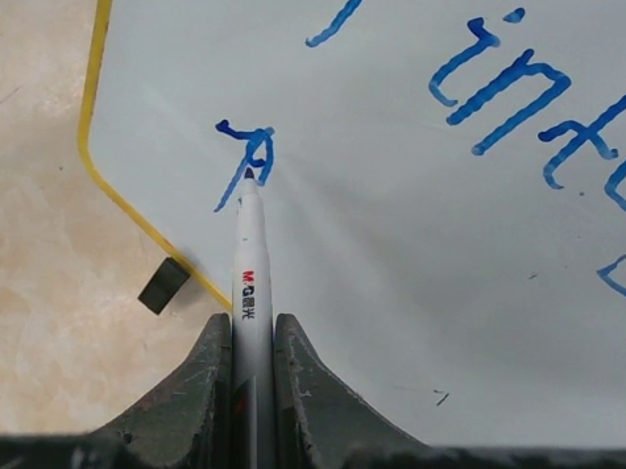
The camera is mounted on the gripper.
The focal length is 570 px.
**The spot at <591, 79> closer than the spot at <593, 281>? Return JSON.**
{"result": true}

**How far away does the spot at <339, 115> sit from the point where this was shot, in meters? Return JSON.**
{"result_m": 0.17}

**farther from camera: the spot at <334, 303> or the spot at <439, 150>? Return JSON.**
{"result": "spot at <334, 303>"}

